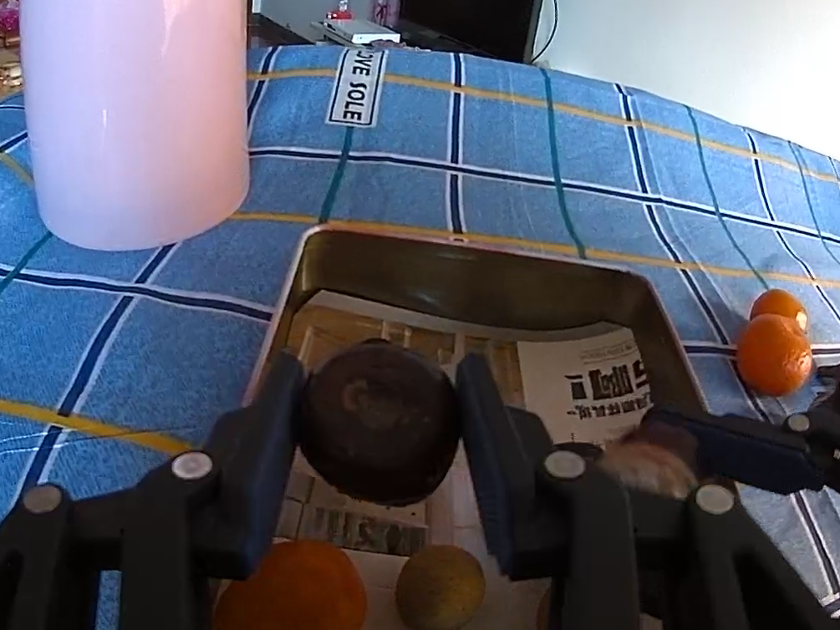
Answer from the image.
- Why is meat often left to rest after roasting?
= Resting helps the meat hold on to its juices when it is cut.
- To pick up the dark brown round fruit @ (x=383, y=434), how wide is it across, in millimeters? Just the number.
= 35
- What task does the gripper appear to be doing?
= It seems to be picking up or placing a dark round item at a paper-lined tray.
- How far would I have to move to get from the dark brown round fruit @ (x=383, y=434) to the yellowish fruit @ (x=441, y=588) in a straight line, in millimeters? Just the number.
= 54
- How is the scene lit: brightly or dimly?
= Brightly, as if by daylight
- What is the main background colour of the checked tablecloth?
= Blue
